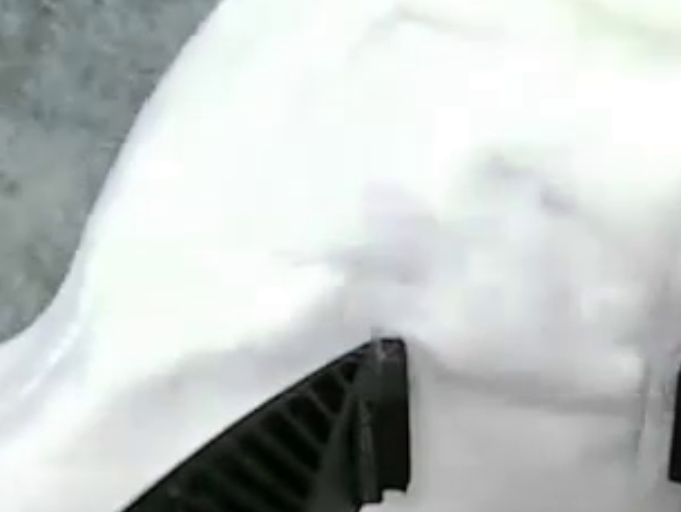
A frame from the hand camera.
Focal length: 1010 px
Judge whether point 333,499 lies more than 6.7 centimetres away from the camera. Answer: yes
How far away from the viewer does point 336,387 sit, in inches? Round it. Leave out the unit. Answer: 5
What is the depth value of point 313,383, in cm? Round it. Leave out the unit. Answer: 12
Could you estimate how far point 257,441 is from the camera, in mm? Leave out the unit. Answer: 112
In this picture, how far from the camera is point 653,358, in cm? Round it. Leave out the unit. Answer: 12
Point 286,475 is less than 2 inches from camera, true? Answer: no
